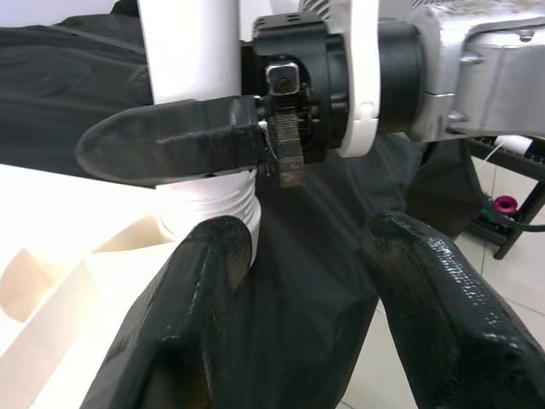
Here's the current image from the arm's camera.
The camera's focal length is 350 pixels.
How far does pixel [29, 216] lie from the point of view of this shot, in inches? 8 in
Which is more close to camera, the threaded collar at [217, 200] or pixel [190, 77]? pixel [190, 77]
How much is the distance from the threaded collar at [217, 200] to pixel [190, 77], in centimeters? 6 cm
